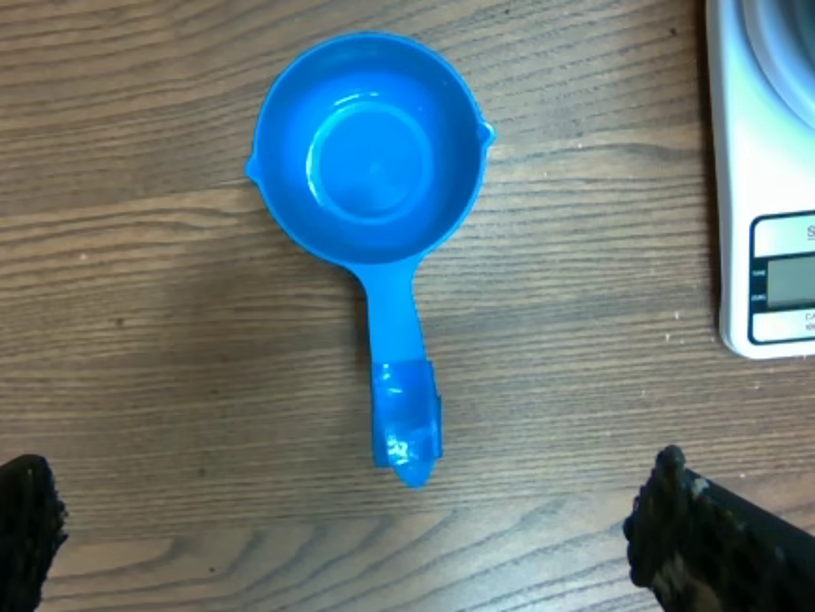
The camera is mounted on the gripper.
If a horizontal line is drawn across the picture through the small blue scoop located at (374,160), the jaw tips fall below it.
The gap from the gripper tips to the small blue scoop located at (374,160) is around 194 mm.
